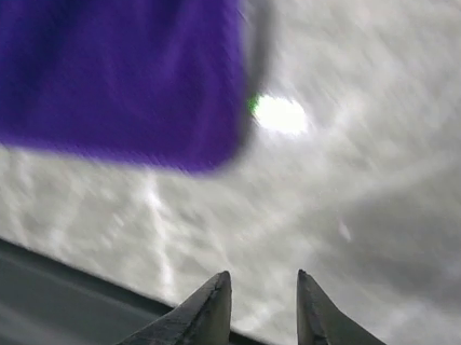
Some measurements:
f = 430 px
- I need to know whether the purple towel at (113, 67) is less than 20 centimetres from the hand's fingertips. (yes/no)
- Yes
